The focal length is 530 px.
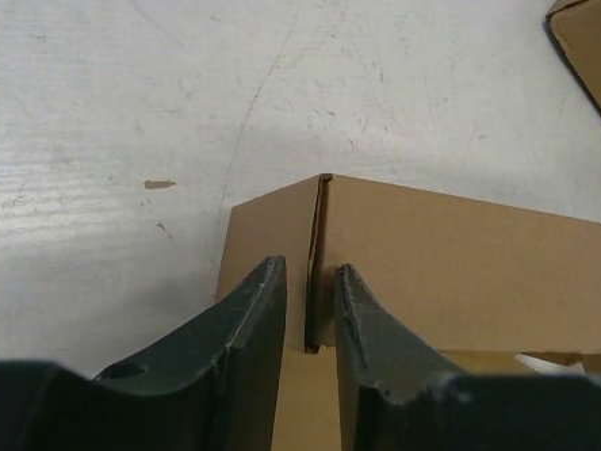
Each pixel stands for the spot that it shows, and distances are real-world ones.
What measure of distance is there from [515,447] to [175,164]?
20.6 centimetres

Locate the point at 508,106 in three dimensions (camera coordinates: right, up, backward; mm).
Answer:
(126, 72, -313)

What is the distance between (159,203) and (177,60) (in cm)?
6.1

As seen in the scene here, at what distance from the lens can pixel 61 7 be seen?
0.675 feet

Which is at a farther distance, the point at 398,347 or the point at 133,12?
the point at 133,12

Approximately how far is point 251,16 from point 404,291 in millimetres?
150

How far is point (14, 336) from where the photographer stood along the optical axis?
0.19 meters

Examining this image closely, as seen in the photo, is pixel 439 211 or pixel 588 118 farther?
pixel 588 118

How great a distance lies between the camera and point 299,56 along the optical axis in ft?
0.82

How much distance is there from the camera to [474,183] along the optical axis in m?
0.30

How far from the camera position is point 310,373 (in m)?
0.25

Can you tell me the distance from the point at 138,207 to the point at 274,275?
4.09 inches

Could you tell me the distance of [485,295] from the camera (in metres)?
0.17

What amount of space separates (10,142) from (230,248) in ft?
0.29

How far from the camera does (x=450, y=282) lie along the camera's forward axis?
0.553ft

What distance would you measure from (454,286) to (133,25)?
162mm

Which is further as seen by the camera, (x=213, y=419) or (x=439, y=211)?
(x=439, y=211)

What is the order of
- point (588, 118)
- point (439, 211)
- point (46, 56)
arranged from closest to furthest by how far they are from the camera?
point (439, 211), point (46, 56), point (588, 118)

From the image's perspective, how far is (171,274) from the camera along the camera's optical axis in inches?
8.63

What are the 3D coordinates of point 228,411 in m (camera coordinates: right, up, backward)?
(-0.010, -0.025, -0.072)

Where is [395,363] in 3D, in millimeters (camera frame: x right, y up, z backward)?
(14, -20, -78)

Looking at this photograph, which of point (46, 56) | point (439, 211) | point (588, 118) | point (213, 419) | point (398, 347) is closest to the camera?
point (213, 419)

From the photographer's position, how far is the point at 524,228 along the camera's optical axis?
187mm
